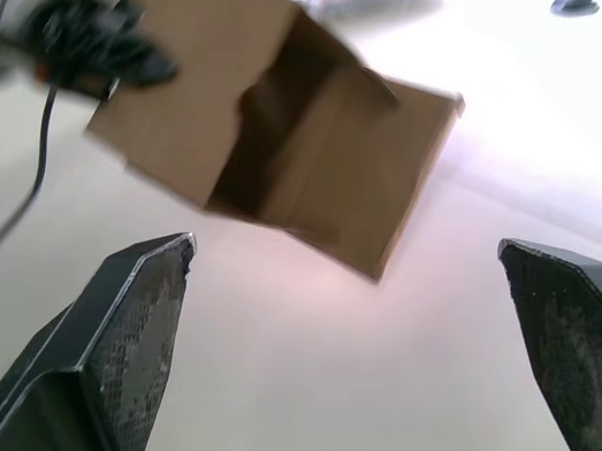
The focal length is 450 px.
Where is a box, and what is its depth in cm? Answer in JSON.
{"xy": [365, 134], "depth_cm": 25.4}
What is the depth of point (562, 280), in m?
0.08
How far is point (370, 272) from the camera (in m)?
0.24
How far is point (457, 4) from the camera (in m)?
0.53
